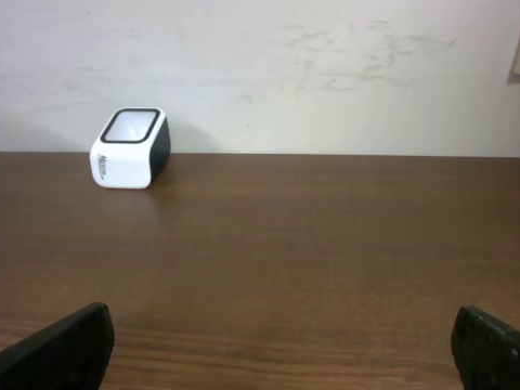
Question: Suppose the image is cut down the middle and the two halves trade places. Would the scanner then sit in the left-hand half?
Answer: No.

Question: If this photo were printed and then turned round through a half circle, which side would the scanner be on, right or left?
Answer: Right.

